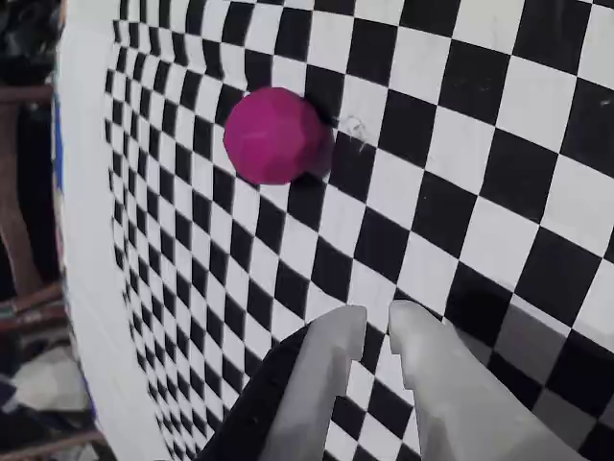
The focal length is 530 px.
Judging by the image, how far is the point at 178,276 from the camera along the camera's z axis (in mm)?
306

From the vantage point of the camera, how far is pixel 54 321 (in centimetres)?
135.0

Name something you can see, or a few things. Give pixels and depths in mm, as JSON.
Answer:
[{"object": "ball", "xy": [276, 134], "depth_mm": 165}]

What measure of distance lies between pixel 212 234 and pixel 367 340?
0.362ft

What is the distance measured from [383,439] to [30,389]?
1350 millimetres

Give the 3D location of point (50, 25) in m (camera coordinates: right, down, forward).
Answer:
(-0.588, -0.403, 0.812)

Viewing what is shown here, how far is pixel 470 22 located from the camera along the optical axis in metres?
0.133

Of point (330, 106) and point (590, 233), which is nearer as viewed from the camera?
point (590, 233)

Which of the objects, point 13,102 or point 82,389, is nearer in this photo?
point 13,102

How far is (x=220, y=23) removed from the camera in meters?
0.221

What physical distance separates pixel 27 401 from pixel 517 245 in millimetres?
1445

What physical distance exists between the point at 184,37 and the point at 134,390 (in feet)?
1.160

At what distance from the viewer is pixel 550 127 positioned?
12.2 centimetres

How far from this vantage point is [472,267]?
148 millimetres

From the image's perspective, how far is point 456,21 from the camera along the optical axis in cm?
13.6

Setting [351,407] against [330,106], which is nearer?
[330,106]

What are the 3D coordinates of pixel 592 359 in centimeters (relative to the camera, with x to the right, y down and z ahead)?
(6.6, 3.5, 12.2)

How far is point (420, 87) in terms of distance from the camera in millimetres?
150
